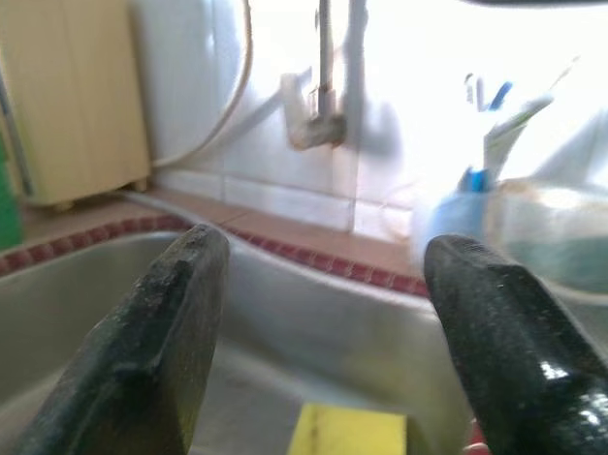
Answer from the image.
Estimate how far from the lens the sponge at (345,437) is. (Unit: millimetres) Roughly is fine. 332
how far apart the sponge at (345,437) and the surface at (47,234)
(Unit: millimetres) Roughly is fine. 362
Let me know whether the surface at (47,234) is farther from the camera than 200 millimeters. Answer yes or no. yes
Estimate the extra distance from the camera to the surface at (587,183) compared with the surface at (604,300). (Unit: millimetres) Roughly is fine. 86
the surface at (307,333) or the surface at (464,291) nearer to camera surface at (464,291)
